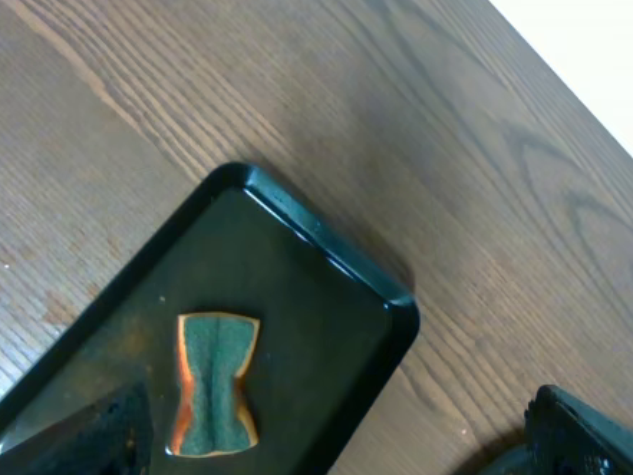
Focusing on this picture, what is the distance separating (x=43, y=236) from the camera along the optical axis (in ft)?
1.084

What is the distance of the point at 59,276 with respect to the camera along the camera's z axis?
0.328 meters

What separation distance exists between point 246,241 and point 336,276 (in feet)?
0.249

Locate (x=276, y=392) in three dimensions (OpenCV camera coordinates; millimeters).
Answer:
(-29, 115, 345)

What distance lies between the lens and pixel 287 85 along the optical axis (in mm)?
398

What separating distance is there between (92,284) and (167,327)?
5.9 centimetres

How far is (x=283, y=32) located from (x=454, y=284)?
265mm

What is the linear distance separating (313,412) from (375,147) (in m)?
0.225

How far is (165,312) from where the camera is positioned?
1.105ft

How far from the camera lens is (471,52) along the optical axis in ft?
1.484

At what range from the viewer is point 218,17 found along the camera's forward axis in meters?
0.394

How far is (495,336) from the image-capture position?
1.316ft

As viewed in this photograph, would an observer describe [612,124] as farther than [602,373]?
Yes

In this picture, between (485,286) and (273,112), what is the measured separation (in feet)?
0.782

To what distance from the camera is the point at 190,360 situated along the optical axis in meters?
0.308

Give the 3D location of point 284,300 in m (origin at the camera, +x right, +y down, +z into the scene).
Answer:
(-0.024, 0.048, 0.359)

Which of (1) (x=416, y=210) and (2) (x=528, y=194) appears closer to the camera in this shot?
(1) (x=416, y=210)

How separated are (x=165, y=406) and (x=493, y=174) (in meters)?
0.340

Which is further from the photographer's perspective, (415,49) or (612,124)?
(612,124)

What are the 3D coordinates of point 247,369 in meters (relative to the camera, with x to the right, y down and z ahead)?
(-0.050, 0.097, 0.343)

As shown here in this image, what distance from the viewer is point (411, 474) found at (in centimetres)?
36.0

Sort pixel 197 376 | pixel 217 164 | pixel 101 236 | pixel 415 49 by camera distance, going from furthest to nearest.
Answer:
pixel 415 49 → pixel 217 164 → pixel 101 236 → pixel 197 376

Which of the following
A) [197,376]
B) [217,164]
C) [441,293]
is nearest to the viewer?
[197,376]
